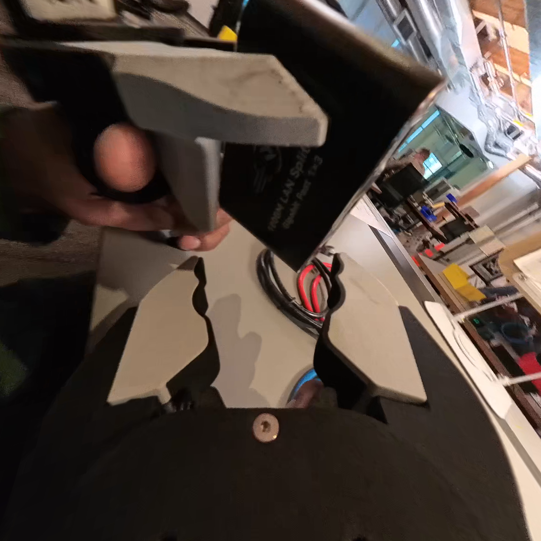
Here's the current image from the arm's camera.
### In terms of depth, which comes first from the camera: point (418,375) or point (282,380)?
Point (418,375)

### From the camera's point of view, is point (124,36) or point (469,51) farther away?
Point (469,51)

### Find the distance between point (199,334) and the camera.
77 mm

### Taking depth into account, what's the distance between point (124,36) and point (282,380)?
215 mm

### So how far is point (182,157) from point (469,51)?
7218 mm

### Estimate the distance between the camera and point (182,157).
77 mm

